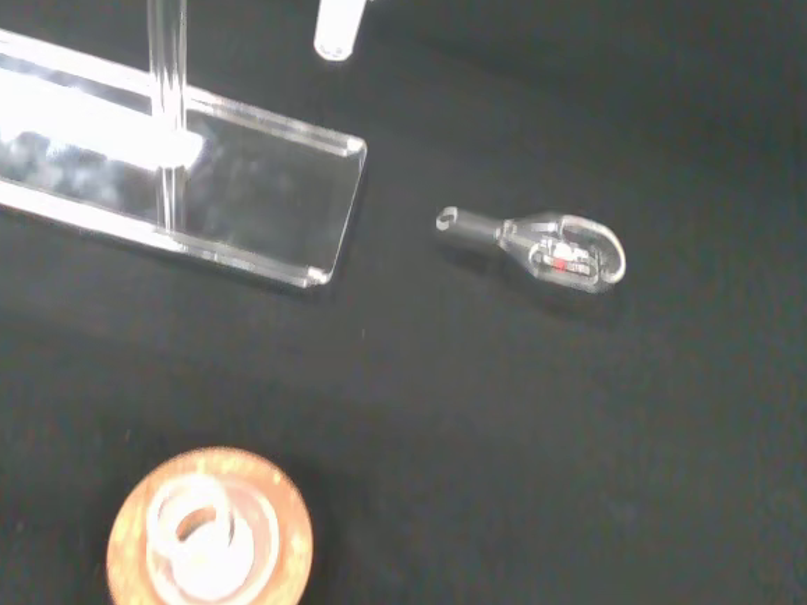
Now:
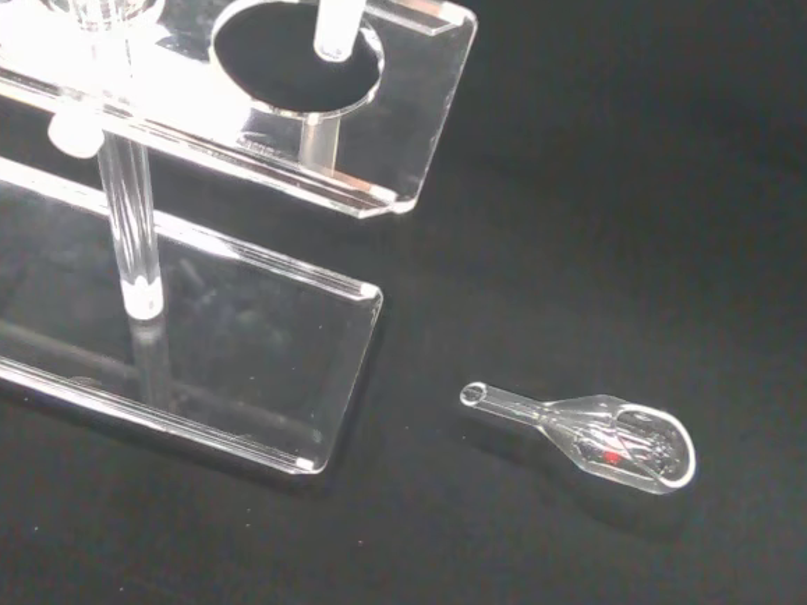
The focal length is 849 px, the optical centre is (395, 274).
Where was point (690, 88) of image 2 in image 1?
out of view
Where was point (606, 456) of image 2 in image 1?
[555, 263]
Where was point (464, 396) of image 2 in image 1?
[439, 222]
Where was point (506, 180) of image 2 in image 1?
[461, 59]
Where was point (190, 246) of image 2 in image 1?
[205, 110]
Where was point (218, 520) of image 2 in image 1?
[247, 317]
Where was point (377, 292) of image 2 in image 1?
[361, 146]
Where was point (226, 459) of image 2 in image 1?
[249, 272]
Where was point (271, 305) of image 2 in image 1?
[273, 157]
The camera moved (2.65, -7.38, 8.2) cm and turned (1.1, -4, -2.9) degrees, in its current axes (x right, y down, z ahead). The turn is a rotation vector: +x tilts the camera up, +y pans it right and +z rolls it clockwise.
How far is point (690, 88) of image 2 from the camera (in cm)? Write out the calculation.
Match in image 1: out of view, so can't triangulate
Depth ≈ 52.8 cm
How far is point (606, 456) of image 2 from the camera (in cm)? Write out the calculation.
Match in image 1: (555, 263)
Lens distortion: small
Without the rotation = (555, 263) rotated by (-1.1, 4, 2.9) degrees = (617, 289)
Shift in y = 289 - 456 = -167 px
Pixels from centre = 289 - 274 = 15 px
Depth = (focal length × move down - pixels from centre × move ahead) / shift = (849 × (-7.38) - 15 × 8.2) / (-167) = (-6265.62 - 123) / (-167) = -6388.62 / (-167) = 38.3 cm
